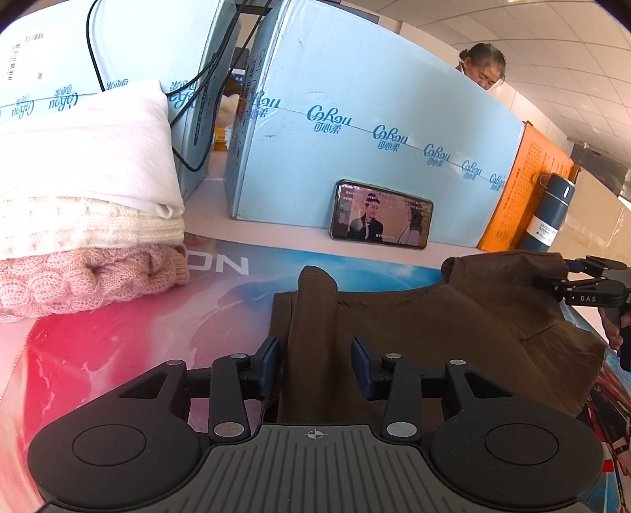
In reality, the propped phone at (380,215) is 7 cm wide.
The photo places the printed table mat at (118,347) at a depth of 14 cm.
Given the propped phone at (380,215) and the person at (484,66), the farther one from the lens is the person.
